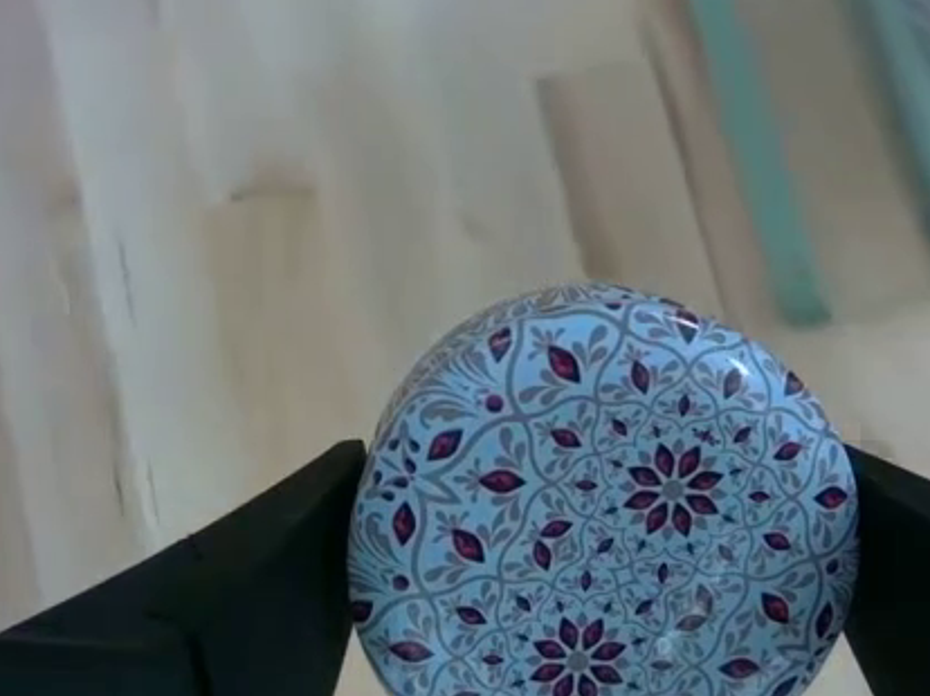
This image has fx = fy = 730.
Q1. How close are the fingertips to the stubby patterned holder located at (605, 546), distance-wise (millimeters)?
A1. 26

